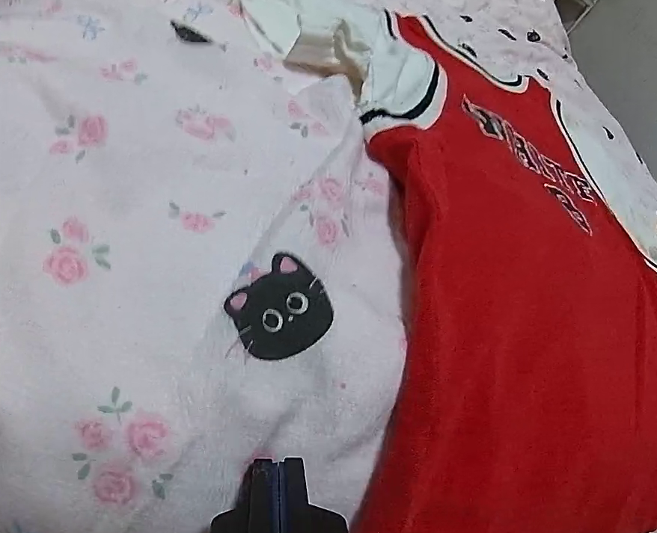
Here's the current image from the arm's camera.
The point at (569, 93) lies at roughly 62 cm from the camera.
The depth of the point at (578, 203) is 32 cm.
Comparing the point at (287, 87) with the point at (564, 387), the object at greater depth is the point at (287, 87).
The estimated distance from the point at (600, 56) to the point at (578, 203) is 197 cm.
From the camera's viewpoint, the closer of the point at (357, 207) and the point at (600, 56) is the point at (357, 207).
Looking through the camera, the point at (434, 91) is about 27 cm away.
